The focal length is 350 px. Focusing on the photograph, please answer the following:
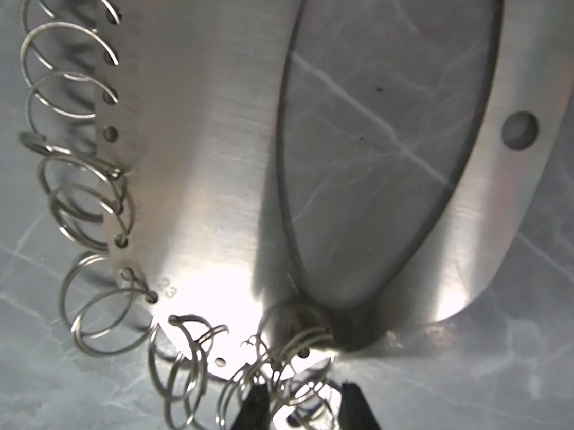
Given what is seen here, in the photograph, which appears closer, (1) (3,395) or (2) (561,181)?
(2) (561,181)

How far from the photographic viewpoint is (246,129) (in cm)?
9.6

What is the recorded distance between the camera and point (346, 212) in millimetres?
98

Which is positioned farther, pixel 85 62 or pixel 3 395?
pixel 3 395

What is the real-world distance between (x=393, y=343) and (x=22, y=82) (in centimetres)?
13.0

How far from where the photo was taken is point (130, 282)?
0.366 ft

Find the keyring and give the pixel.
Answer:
[213, 120]

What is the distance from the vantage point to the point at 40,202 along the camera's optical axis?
0.109 m

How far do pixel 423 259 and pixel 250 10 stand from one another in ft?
0.260

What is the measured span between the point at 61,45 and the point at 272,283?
86mm

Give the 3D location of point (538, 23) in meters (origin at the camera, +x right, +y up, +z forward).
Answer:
(0.062, 0.044, 0.081)

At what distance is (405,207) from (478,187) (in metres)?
0.020

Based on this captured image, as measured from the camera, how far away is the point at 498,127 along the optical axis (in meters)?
0.088

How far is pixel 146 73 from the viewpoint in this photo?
96mm

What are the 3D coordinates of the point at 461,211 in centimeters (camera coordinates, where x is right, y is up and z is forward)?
(4.9, 0.1, 9.4)

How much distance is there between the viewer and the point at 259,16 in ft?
0.290

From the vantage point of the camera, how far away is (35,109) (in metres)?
0.102
